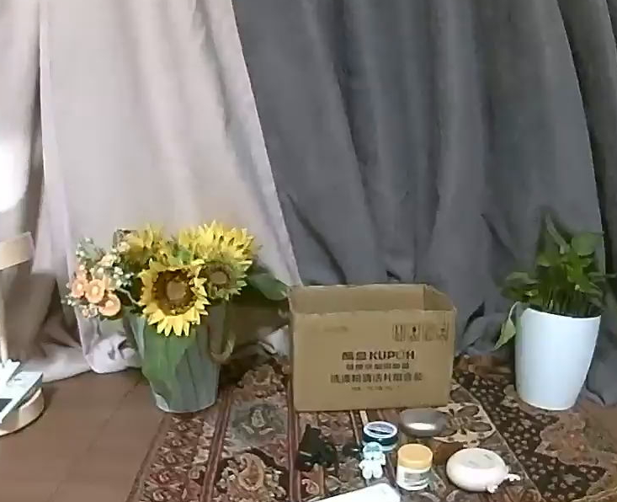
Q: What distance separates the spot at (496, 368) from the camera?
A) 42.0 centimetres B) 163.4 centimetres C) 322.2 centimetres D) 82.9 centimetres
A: D) 82.9 centimetres
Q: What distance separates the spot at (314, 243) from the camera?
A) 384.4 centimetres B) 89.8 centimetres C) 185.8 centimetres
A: B) 89.8 centimetres
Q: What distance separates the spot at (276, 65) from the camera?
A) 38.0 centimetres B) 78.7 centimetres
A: B) 78.7 centimetres
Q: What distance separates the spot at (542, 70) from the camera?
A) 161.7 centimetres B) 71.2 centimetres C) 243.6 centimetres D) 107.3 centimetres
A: B) 71.2 centimetres
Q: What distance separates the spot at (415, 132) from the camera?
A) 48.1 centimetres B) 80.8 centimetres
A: B) 80.8 centimetres
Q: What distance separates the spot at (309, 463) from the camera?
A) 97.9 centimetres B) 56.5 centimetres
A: B) 56.5 centimetres
